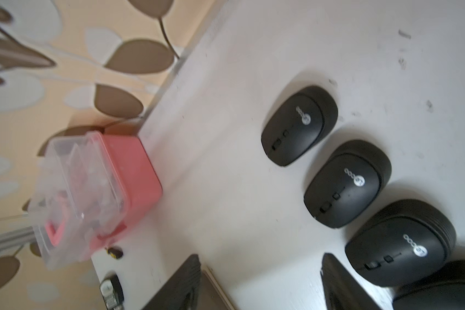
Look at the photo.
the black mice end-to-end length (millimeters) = 94
